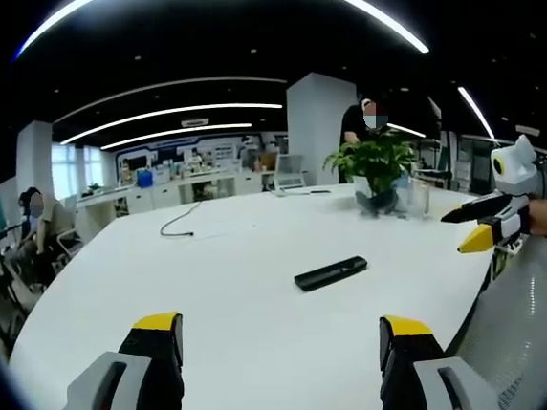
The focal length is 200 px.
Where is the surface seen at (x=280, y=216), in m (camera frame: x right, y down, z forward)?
(0.026, 0.042, 0.731)

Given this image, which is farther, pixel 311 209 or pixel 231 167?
pixel 231 167

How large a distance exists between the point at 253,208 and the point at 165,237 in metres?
0.392

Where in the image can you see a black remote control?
[331, 272]

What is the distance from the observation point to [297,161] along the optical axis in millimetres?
3021

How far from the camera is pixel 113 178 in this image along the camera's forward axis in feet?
13.356

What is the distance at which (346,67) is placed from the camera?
2642 mm

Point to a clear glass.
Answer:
(419, 198)

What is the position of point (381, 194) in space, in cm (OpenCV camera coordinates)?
(42.5, -4.7, 72.3)

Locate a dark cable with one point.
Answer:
(164,226)

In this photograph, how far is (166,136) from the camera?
4.562m

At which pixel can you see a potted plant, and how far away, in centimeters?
(381, 166), 69.7 centimeters

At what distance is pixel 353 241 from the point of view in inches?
19.02

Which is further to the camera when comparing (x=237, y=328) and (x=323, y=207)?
(x=323, y=207)

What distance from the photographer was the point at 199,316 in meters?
0.258

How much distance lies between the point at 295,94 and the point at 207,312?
3.905 m

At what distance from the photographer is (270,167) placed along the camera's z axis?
302.9 centimetres

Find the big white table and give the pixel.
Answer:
(216, 295)

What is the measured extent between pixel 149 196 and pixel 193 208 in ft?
6.073

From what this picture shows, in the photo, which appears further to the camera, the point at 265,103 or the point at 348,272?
the point at 265,103

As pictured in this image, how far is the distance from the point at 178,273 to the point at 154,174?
3172 mm

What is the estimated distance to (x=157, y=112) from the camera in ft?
12.761
